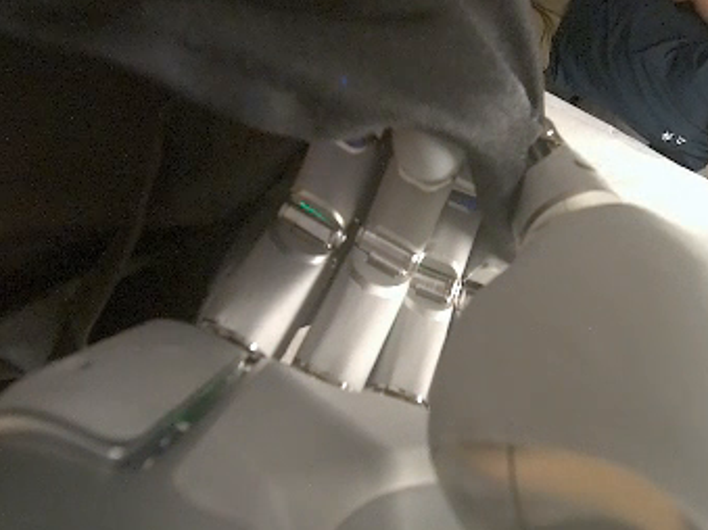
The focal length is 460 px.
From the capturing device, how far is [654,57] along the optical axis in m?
1.230

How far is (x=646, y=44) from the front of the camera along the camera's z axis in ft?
4.067

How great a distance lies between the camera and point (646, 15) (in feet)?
4.059

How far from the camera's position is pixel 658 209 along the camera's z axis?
0.694m
